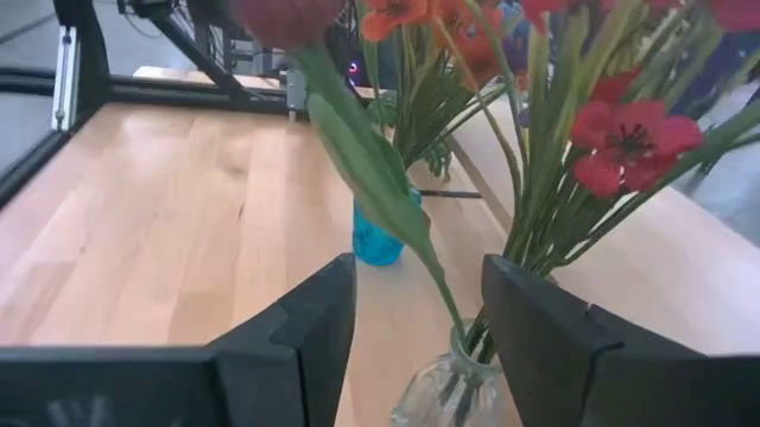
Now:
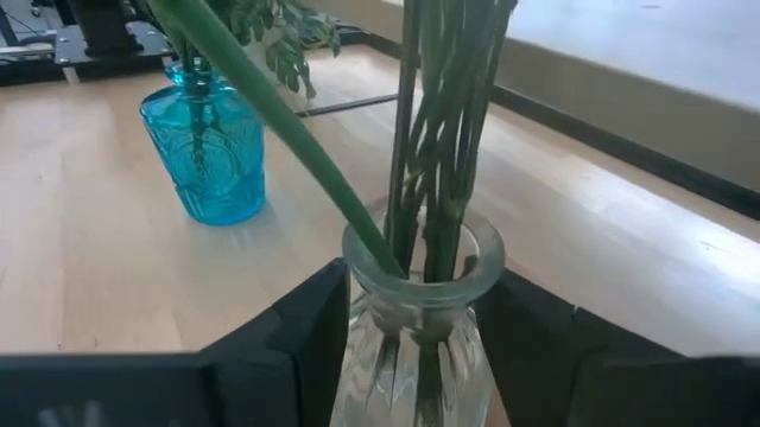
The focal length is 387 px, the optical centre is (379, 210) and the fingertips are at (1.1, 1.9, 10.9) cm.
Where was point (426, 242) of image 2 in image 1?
[484, 343]
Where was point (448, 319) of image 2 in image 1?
[482, 378]
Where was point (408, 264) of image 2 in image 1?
[473, 348]
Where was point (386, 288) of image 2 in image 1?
[459, 356]
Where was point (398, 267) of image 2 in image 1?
[468, 348]
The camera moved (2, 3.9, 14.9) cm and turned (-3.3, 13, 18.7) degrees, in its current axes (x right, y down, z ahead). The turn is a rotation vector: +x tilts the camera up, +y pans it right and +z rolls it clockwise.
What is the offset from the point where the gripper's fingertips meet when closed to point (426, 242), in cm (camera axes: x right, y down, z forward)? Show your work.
Match in image 1: (484, 343)
Lens distortion: too large to triangulate
Depth by eye ≈ 9.9 cm
Right of the camera = (x - centre x) * depth / focal length = (426 - 379) * 9.9 / 387 = 1.2 cm
Down from the camera = (y - centre y) * depth / focal length = (242 - 210) * 9.9 / 387 = 0.8 cm
Offset = (right, down, depth) - fingertips = (1.2, 0.8, 9.9) - (1.1, 1.9, 10.9) = (0.1, -1.1, -1.0) cm
Between the fingers? maybe
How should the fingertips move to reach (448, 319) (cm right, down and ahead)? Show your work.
Match in image 1: (482, 378)
Lens distortion: small, but the point shifts too little to triangulate reliably
Depth by eye ≈ 9.3 cm
Right of the camera = (x - centre x) * depth / focal length = (448 - 379) * 9.3 / 387 = 1.7 cm
Down from the camera = (y - centre y) * depth / focal length = (319 - 210) * 9.3 / 387 = 2.6 cm
Offset = (right, down, depth) - fingertips = (1.7, 2.6, 9.3) - (1.1, 1.9, 10.9) = (0.6, 0.7, -1.6) cm
Between the fingers? yes
